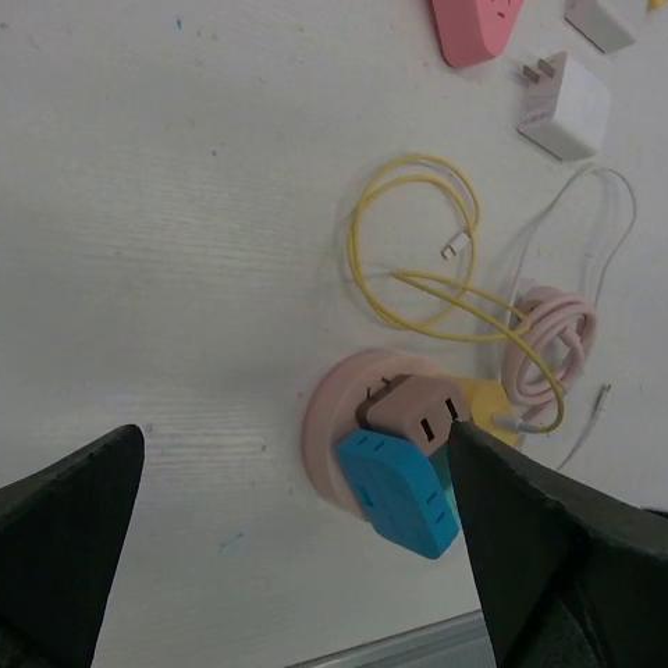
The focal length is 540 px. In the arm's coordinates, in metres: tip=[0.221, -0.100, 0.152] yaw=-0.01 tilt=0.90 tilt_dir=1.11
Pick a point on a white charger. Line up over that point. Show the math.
White charger: at (568, 103)
Going straight down, the gripper lands at: (170, 372)
Gap right in the image ≈ 0.264 m
Gap up in the image ≈ 0.173 m
Image right, in the arm's axes = (cos(yaw), sin(yaw)) = (cos(-0.01), sin(-0.01)) = (1.000, -0.010)
Image up, in the arm's axes = (-sin(yaw), cos(yaw)) = (0.010, 1.000)
Move = gap right × image right + gap up × image up = 0.264 × (1.000, -0.010) + 0.173 × (0.010, 1.000) = (0.266, 0.170) m
Goal = tip + move = (0.221, -0.100) + (0.266, 0.170) = (0.487, 0.070) m
Length of the move = √(0.266² + 0.170²) = 0.316 m
Lined up to begin with (within 0.02 m)? 0.316 ≥ 0.02, so no
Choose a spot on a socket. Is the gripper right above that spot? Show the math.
Socket: at (338, 418)
Going straight down, the gripper lands at: (170, 372)
Gap right in the image ≈ 0.083 m
Gap up in the image ≈ -0.026 m
Image right, in the arm's axes = (cos(yaw), sin(yaw)) = (cos(-0.01), sin(-0.01)) = (1.000, -0.010)
Image up, in the arm's axes = (-sin(yaw), cos(yaw)) = (0.010, 1.000)
Move = gap right × image right + gap up × image up = 0.083 × (1.000, -0.010) + (-0.026) × (0.010, 1.000) = (0.083, -0.027) m
Goal = tip + move = (0.221, -0.100) + (0.083, -0.027) = (0.304, -0.127) m
Length of the move = √(0.083² + (-0.027)²) = 0.087 m
Lined up (within 0.02 m)? 0.087 ≥ 0.02, so no
